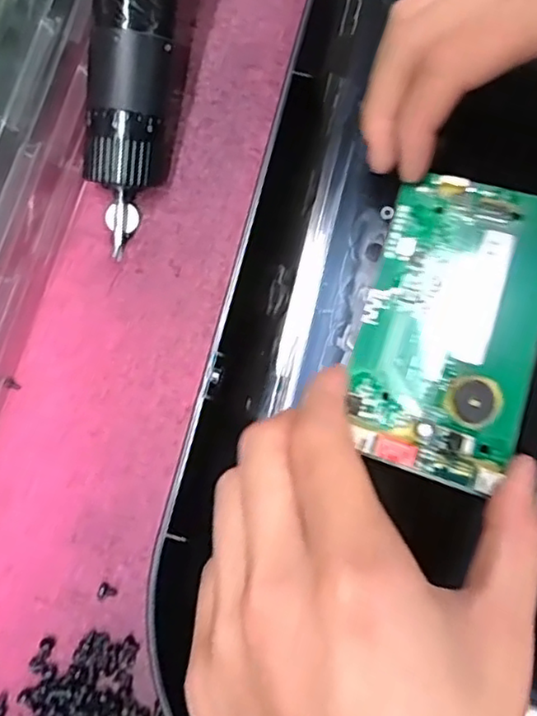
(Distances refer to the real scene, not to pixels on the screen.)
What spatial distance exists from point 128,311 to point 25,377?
0.049 m

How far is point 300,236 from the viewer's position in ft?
0.866

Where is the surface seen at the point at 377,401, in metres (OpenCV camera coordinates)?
(0.039, 0.013, 0.225)

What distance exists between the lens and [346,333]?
25.9 cm

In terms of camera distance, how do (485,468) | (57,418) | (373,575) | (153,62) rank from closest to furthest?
(373,575), (485,468), (153,62), (57,418)

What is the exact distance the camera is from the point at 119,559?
0.262 metres

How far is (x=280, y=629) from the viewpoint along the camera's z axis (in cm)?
16.6

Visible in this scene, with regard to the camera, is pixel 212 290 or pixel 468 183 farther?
pixel 212 290

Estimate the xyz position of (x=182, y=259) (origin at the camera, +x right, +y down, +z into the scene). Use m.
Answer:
(-0.037, -0.045, 0.272)

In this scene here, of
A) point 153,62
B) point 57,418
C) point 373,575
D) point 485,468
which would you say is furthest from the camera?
point 57,418

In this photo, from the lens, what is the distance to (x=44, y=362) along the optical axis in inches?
10.81

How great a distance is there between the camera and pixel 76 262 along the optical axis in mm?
278

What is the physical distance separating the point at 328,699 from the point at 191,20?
0.911 feet

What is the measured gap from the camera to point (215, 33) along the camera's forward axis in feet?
0.931

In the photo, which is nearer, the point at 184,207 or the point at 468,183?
the point at 468,183

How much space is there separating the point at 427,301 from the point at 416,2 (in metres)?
0.111

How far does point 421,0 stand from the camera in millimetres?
209

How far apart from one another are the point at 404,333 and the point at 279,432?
63 mm

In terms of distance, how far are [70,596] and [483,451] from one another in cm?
16.2

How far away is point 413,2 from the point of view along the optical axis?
0.694 ft

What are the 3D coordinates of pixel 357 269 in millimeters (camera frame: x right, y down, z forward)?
(38, -39, 260)

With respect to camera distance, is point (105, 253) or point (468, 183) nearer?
point (468, 183)

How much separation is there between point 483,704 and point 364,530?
0.158ft
